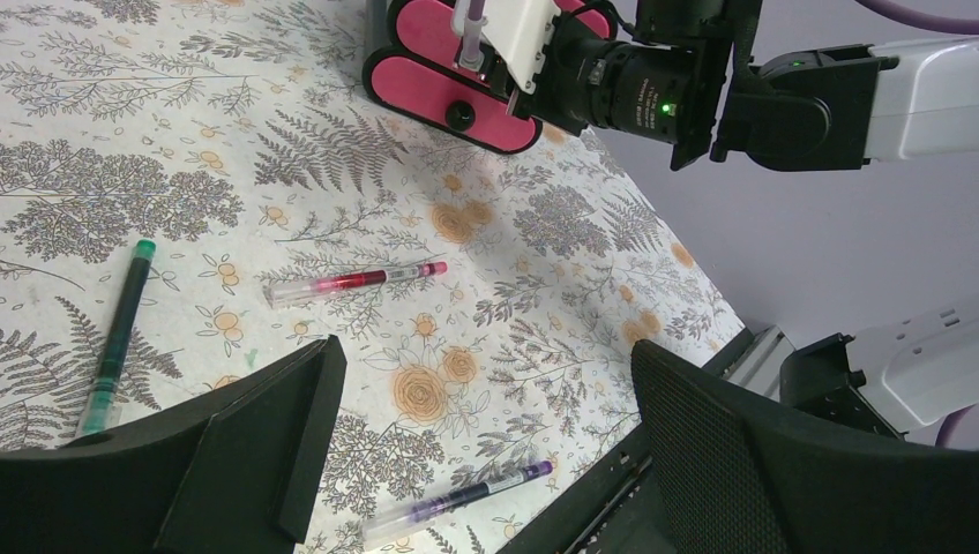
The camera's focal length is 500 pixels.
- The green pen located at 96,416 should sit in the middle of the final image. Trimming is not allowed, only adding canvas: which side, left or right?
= left
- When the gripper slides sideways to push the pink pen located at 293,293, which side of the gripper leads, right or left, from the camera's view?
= left
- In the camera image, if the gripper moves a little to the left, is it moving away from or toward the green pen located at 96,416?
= toward
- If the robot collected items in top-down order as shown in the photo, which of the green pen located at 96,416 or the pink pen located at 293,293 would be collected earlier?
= the pink pen
